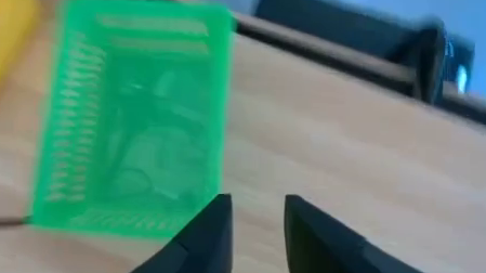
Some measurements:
### With col = int(2 * x / width), which index would the green basket located at 129,172 get, column 0 or column 1?
column 0

### If every pixel's y were replaced by height minus y, which side would the green basket located at 129,172 land on, left or right?
left

